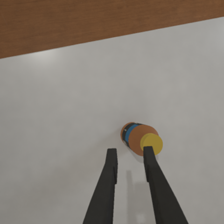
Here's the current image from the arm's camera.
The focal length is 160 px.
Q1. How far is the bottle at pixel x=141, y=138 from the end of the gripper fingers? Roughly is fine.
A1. About 3 in from the bottle at pixel x=141, y=138.

